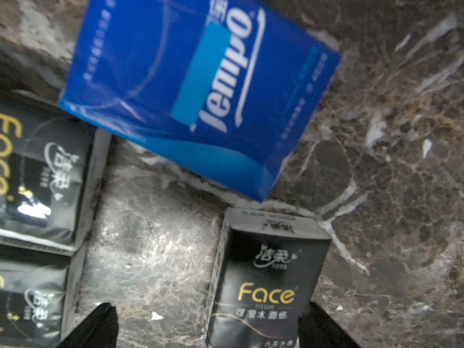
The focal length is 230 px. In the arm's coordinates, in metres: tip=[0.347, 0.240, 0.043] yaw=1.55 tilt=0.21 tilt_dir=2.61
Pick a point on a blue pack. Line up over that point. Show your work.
Blue pack: pixel (200, 74)
Where the gripper would land: (200, 263)
Offset right in the picture ≈ -0.003 m
Offset up in the picture ≈ 0.084 m
Picture right, in the arm's axes = (cos(yaw), sin(yaw)) = (cos(1.55), sin(1.55)) = (0.021, 1.000)
Picture up, in the arm's axes = (-sin(yaw), cos(yaw)) = (-1.000, 0.021)
Move = offset right × picture right + offset up × picture up = -0.003 × (0.021, 1.000) + 0.084 × (-1.000, 0.021) = (-0.084, -0.001) m
Goal = tip + move = (0.347, 0.240) + (-0.084, -0.001) = (0.263, 0.239) m
Distance to move = √((-0.084)² + (-0.001)²) = 0.084 m
Lined up before the move (within 0.02 m)? 0.084 ≥ 0.02, so no
